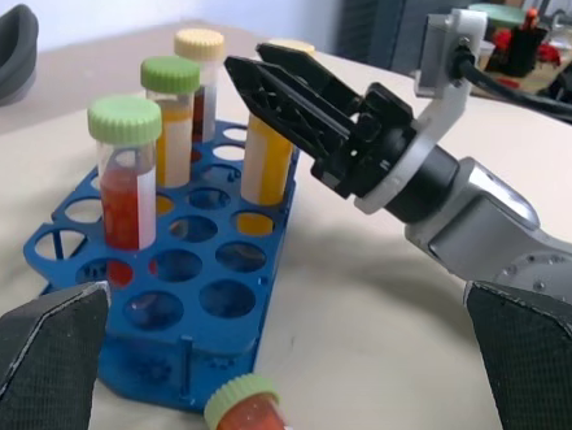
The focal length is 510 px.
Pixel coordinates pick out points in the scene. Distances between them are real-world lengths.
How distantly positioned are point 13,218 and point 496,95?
311mm

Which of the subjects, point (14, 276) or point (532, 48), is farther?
point (532, 48)

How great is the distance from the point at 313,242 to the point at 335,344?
0.323 feet

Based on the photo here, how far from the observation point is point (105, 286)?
0.097 metres

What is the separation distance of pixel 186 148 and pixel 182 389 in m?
0.153

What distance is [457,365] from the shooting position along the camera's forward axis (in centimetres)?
27.5

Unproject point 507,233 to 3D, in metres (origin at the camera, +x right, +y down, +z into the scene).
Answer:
(0.121, 0.010, 0.289)

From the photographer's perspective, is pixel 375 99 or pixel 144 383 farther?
pixel 375 99

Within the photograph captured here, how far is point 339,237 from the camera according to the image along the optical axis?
370 millimetres

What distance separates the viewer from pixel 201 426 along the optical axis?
22.6cm

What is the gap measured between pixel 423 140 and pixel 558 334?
216 mm

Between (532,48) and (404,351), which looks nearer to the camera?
(404,351)

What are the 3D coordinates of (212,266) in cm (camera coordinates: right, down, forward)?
(-3.9, 2.7, 26.3)

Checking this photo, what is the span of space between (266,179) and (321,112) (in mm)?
54

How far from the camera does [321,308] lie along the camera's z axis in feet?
0.999

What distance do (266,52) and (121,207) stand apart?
0.147 metres

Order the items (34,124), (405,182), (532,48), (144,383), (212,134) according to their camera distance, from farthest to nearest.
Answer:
1. (532,48)
2. (34,124)
3. (212,134)
4. (405,182)
5. (144,383)

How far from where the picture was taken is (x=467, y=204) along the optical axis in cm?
29.6

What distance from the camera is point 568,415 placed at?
7.2 cm

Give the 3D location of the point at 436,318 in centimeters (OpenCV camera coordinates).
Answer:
(8.8, 6.1, 30.4)

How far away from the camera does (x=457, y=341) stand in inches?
11.43

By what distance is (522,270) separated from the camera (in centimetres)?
29.0

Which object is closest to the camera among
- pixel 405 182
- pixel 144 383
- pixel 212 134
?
pixel 144 383
